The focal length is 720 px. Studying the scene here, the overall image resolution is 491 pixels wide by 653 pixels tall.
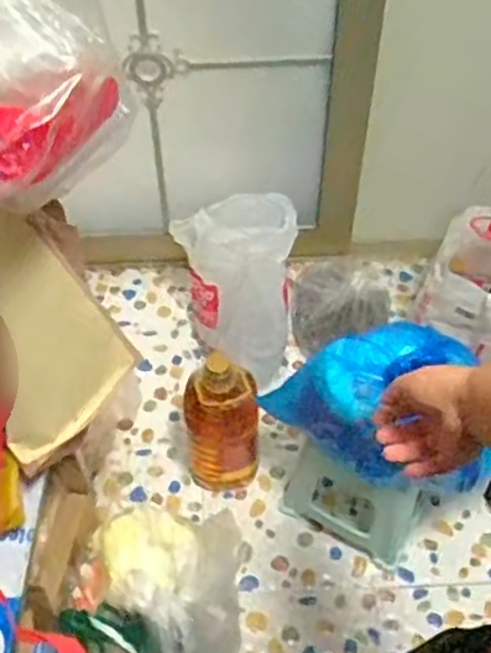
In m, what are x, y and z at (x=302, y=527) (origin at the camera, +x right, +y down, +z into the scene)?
(0.105, 0.370, 1.368)

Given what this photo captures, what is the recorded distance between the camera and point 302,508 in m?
1.38

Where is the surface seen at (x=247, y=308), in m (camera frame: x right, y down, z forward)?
(0.005, -0.039, 1.513)

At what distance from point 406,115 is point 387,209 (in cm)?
30.7

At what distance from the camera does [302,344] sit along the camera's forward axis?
1602 mm

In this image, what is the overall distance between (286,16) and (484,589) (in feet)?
3.62

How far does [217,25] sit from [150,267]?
611 mm

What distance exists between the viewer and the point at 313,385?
1.13 m

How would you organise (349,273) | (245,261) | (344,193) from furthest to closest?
(344,193), (349,273), (245,261)

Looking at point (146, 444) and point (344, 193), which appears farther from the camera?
point (344, 193)

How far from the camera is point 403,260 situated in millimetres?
1832

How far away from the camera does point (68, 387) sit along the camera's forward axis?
97.1cm

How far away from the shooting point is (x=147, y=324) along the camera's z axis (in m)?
1.64

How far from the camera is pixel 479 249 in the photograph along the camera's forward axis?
1398 millimetres

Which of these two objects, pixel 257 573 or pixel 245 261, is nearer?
pixel 257 573

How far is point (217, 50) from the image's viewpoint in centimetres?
136.1

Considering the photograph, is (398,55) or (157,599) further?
(398,55)

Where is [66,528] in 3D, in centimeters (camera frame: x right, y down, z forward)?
(-27.9, 31.3, 114.8)

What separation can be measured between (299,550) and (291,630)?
13.6 cm

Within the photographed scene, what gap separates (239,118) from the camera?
63.52 inches

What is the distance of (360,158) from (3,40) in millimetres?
1368

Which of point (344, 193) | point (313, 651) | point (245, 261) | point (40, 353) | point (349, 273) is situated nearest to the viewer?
point (40, 353)

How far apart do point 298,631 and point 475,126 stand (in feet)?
3.85
